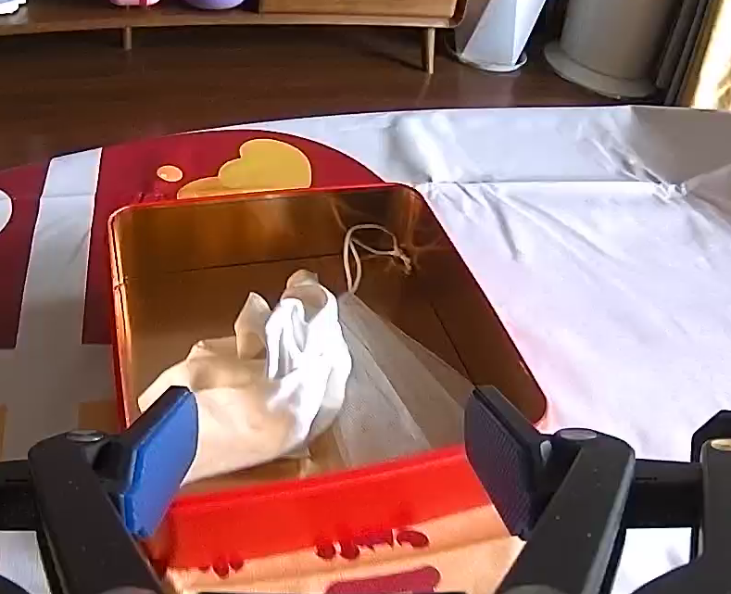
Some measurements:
Are the camera and the spot at pixel <409, 248> more than 0.6 m apart?
No

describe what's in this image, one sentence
A two-fingered gripper is over an open box holding a crumpled pale cloth and a sheer mesh item with a string loop, on a table with a printed covering, with furniture in the background.

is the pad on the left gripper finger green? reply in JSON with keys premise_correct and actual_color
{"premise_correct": false, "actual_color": "blue"}

Estimate how far from the lens the crumpled white cloth near <289, 369> is. Round it.
Approximately 0.3 m

Okay, the red tin box near <340, 485> versus the spot at pixel <352, 99>: which one's closer to the camera?
The red tin box near <340, 485>

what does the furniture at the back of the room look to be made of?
It looks like it's made of wood.

